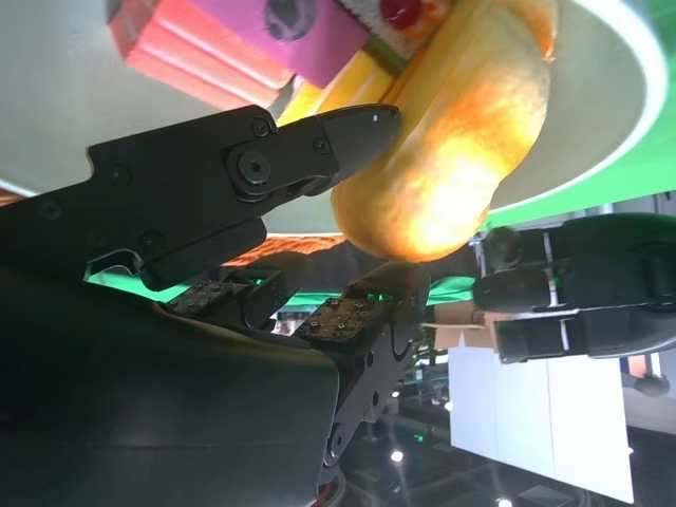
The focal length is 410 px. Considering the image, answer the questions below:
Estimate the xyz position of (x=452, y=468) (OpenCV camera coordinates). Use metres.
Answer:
(1.124, 2.219, 4.182)

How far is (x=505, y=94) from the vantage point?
123 mm

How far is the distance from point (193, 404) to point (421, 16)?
130 millimetres

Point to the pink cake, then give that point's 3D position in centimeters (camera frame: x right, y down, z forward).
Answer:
[286, 32], at (-1.7, -6.8, 12.5)

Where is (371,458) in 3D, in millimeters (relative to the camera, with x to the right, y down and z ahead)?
(320, 2346, 4637)

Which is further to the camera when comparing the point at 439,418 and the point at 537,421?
the point at 439,418

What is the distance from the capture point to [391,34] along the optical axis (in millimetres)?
136

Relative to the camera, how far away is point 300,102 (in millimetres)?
165

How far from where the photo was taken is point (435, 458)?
14.600ft

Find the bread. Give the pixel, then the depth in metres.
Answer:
(466, 138), 0.129 metres

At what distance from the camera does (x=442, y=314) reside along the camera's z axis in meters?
2.094

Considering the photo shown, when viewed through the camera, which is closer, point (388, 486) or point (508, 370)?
point (508, 370)

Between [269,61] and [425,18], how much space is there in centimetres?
5.8

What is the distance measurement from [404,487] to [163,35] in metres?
4.461

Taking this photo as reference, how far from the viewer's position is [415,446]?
481.6cm

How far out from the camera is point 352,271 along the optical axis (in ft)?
3.180

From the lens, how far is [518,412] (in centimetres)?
205.5

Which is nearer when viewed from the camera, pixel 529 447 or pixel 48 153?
pixel 48 153

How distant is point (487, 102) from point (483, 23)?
0.074 feet
